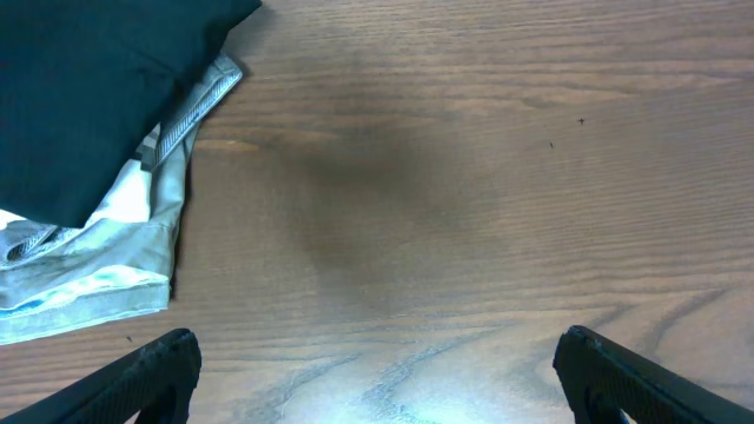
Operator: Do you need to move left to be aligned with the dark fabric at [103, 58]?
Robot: yes
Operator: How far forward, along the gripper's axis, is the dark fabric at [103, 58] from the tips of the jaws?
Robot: 0.190 metres
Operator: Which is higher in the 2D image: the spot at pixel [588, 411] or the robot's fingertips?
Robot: the robot's fingertips
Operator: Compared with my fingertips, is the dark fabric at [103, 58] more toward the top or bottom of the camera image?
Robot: top
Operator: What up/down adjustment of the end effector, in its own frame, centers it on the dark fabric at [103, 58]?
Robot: 0.054 metres up
